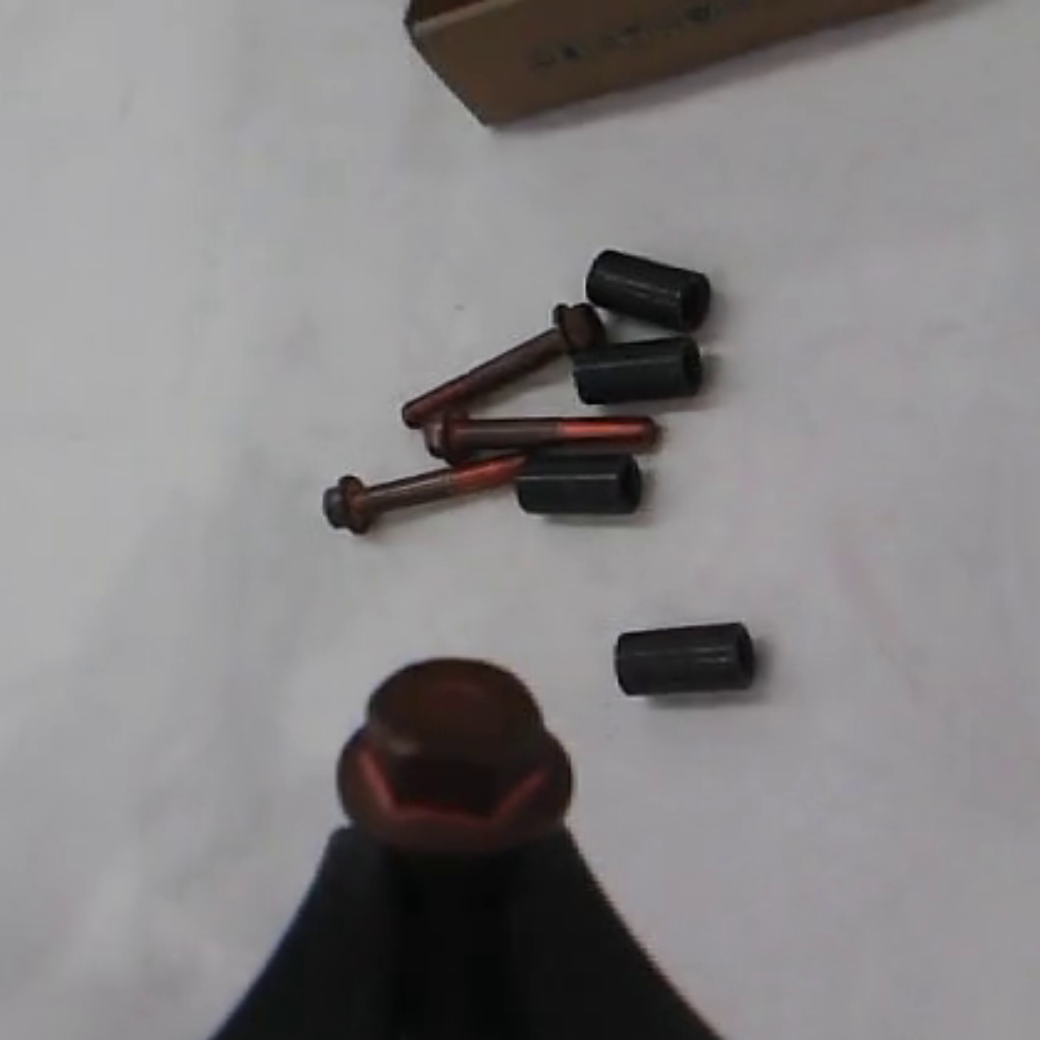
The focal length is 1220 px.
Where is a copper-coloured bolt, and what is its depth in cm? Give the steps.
Location: (455, 440)
Endpoints: (425, 440), (656, 440)
Size in pixels = 656 - 425 = 231 px
Real size ≈ 7.4 cm
Depth = focal length · real size / size in pixels = 1220 · 7.4 / 231 = 39.1 cm
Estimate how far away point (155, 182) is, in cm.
51.7
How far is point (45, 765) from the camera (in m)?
0.457
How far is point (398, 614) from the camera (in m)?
0.392
